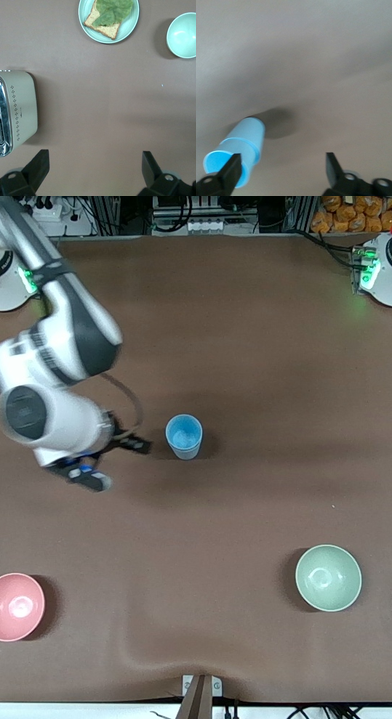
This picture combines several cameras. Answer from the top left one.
Q: how far do the fingers have to go forward to get to the toaster at (x=3, y=112)
Tell me briefly.
A: The axial distance from the jaws to the toaster at (x=3, y=112) is 26.9 centimetres.
Q: What's the horizontal offset of the toaster at (x=3, y=112) from the tool tip in this view? Tell me briefly.
A: The off-center distance of the toaster at (x=3, y=112) from the gripper centerline is 27.3 centimetres left.
